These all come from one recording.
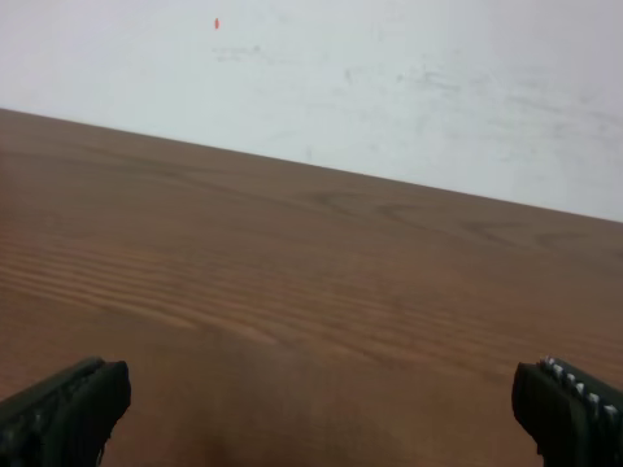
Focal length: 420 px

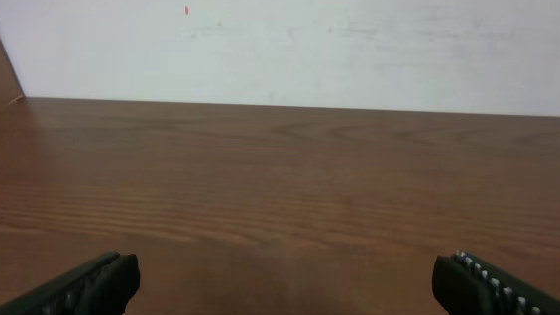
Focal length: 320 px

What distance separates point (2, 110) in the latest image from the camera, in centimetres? About 58.9 cm.
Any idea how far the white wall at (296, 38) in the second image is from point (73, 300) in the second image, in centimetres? About 53.9 cm.
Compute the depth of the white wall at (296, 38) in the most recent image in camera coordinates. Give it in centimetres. About 55.1 cm.
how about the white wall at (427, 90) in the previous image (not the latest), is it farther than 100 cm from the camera No.
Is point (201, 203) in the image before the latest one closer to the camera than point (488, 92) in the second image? Yes.
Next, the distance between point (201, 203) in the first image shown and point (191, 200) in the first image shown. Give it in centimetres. About 1.3 cm.
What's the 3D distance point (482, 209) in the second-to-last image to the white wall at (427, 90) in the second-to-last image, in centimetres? About 17.9 cm.
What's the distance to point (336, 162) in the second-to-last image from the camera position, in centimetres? About 60.5 cm.
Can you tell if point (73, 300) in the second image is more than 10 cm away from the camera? No.
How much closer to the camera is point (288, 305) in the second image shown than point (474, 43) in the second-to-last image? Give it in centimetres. 24.2 cm.
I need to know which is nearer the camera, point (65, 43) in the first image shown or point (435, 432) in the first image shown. Point (435, 432) in the first image shown.
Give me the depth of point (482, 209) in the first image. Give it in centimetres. About 57.6 cm.
